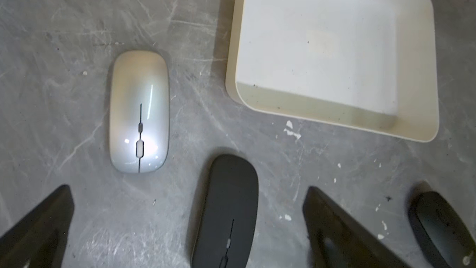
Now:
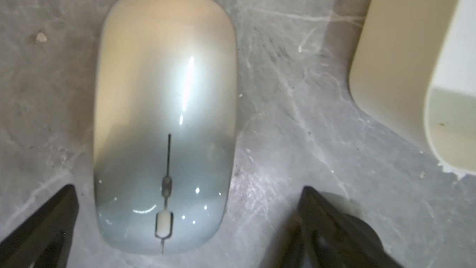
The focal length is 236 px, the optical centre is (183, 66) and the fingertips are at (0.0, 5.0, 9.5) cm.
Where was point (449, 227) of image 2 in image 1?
[301, 168]
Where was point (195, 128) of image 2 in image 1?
[152, 106]
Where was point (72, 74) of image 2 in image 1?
[97, 88]
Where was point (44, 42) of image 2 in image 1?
[86, 75]
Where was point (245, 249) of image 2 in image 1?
[185, 182]
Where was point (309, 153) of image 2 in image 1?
[213, 125]
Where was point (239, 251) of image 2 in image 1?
[182, 183]
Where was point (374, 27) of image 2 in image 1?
[228, 61]
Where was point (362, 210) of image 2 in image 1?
[248, 157]
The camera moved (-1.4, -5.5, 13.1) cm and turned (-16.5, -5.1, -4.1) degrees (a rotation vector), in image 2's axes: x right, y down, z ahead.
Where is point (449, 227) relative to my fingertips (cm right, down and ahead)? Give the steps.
Same point in image 1: (301, 168)
Lens distortion: small
With the camera's turn undone = (301, 168) rotated by (16.5, 5.1, 4.1) degrees = (312, 106)
Disparity in x = 312 - 449 = -137 px
Pixels from centre = 312 - 183 = 129 px
Depth = (focal length · move right - pixels from centre · move ahead) / disparity = (236 · (-1.4) - 129 · 13.1) / (-137) = (-330.4 - 1689.9) / (-137) = -2020.3 / (-137) = 14.7 cm
Right of the camera ≈ 16.7 cm
Down from the camera ≈ 9.5 cm
From the fingertips = (right, down, depth) - fingertips = (16.7, 9.5, 14.7) - (0.0, 5.0, 9.5) = (16.7, 4.5, 5.2) cm
Between the fingers? no
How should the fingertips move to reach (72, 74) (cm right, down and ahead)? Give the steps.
Same point in image 1: (97, 88)
Lens distortion: small
With the camera's turn undone = (97, 88) rotated by (16.5, 5.1, 4.1) degrees = (120, 14)
Disparity in y = 14 - 74 = -60 px
Pixels from centre = 14 - 66 = -52 px
Depth = (focal length · move down - pixels from centre · move ahead) / disparity = (236 · (-5.5) - (-52) · 13.1) / (-60) = (-1298 - (-681.2)) / (-60) = -616.8 / (-60) = 10.3 cm
Right of the camera = (x - centre x) · depth / focal length = (72 - 183) · 10.3 / 236 = -4.8 cm
Down from the camera = (y - centre y) · depth / focal length = (74 - 66) · 10.3 / 236 = 0.3 cm
From the fingertips = (right, down, depth) - fingertips = (-4.8, 0.3, 10.3) - (0.0, 5.0, 9.5) = (-4.8, -4.7, 0.8) cm
Between the fingers? no
